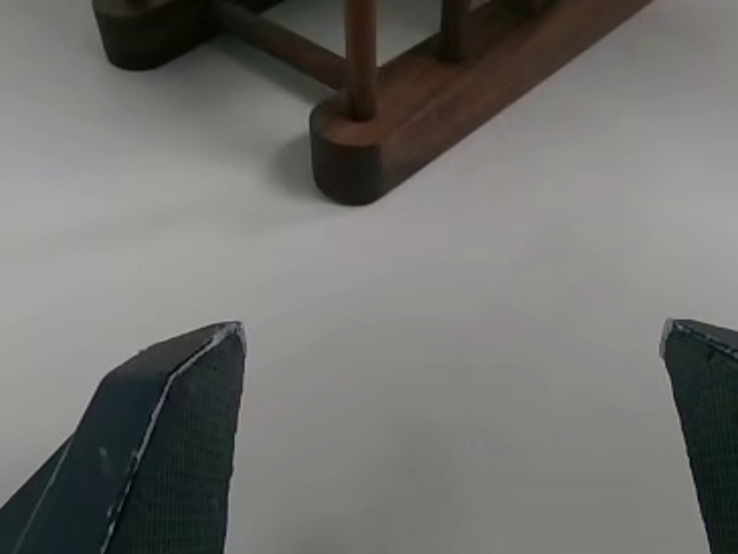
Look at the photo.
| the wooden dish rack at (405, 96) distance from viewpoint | 0.224 m |
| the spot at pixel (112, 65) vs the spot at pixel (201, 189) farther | The spot at pixel (112, 65) |
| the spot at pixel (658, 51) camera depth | 0.274 m |
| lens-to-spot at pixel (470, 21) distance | 0.248 m |
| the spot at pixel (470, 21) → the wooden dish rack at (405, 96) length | 0.043 m |
